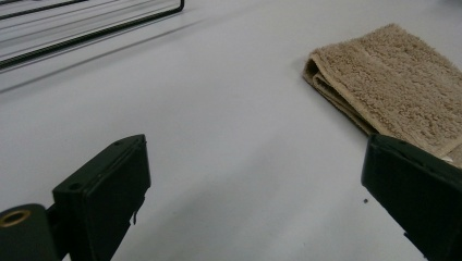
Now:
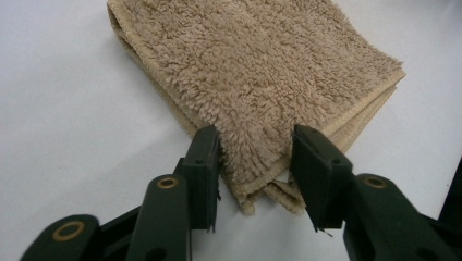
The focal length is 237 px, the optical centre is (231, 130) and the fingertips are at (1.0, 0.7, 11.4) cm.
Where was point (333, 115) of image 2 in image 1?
out of view
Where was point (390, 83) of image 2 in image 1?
out of view
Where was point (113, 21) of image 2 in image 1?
[306, 68]
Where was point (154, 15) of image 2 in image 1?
[333, 65]
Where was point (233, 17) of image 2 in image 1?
[378, 66]
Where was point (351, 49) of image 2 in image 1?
out of view
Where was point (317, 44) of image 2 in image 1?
[438, 81]
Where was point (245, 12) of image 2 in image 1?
[382, 63]
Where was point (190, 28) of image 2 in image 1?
[358, 73]
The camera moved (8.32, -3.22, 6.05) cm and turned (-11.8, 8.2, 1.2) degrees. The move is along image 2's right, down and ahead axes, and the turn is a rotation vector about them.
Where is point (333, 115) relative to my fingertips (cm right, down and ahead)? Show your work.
Match in image 1: out of view, so can't triangulate
Depth by eye ≈ 10.7 cm
Right of the camera = (x − centre x) × depth ÷ focal length = (333 − 231) × 10.7 ÷ 237 = 4.6 cm
Down from the camera = (y − centre y) × depth ÷ focal length = (115 − 130) × 10.7 ÷ 237 = -0.7 cm
From the fingertips = (right, down, depth) − fingertips = (4.6, -0.7, 10.7) − (1.0, 0.7, 11.4) = (3.6, -1.4, -0.7) cm
Between the fingers? maybe
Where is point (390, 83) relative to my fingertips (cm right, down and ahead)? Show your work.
Match in image 1: out of view, so can't triangulate
Depth by eye ≈ 12.8 cm
Right of the camera = (x − centre x) × depth ÷ focal length = (390 − 231) × 12.8 ÷ 237 = 8.6 cm
Down from the camera = (y − centre y) × depth ÷ focal length = (83 − 130) × 12.8 ÷ 237 = -2.5 cm
From the fingertips = (right, down, depth) − fingertips = (8.6, -2.5, 12.8) − (1.0, 0.7, 11.4) = (7.6, -3.2, 1.4) cm
Between the fingers? no
